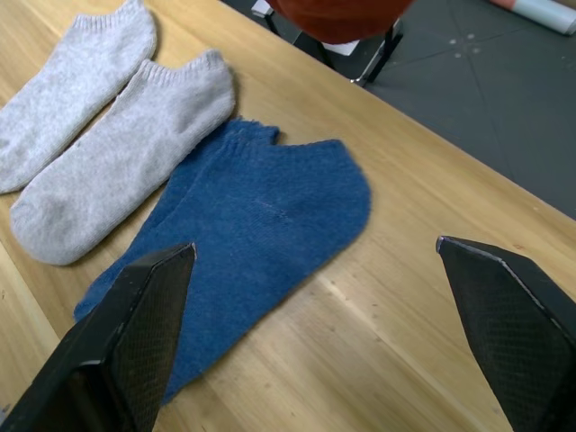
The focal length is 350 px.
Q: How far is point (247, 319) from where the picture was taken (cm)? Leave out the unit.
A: 19.3
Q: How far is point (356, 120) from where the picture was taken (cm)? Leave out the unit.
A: 21.4
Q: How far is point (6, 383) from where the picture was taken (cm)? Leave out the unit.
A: 22.5
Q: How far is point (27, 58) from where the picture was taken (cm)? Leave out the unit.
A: 30.7
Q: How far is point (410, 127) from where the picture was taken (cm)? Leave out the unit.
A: 20.4
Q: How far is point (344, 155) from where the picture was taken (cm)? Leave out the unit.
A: 20.5
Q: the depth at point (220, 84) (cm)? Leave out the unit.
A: 23.5
